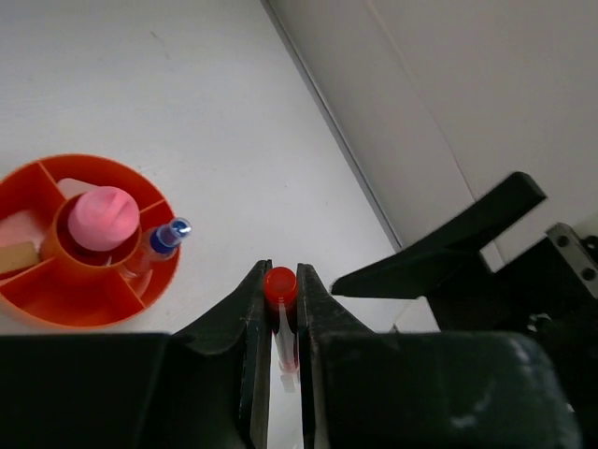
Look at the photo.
line length the red pen located at (281, 285) to the organiser located at (70, 301)	30.3 centimeters
dist the pink capped bottle located at (106, 218) to the blue-capped bottle located at (163, 238)	5.1 centimeters
the pink capped bottle located at (106, 218) distance to camera	24.8 centimeters
the red pen located at (281, 285) vs pixel (431, 78) nearer	the red pen located at (281, 285)
depth at the tan block located at (19, 257)	30.4 centimeters
spatial distance the tan block located at (19, 257) to pixel (162, 179)	18.4 centimeters
lens-to-blue-capped bottle located at (163, 238) distance	29.1 centimeters
Distance (pixel (431, 78), pixel (580, 174))	28.7 centimeters
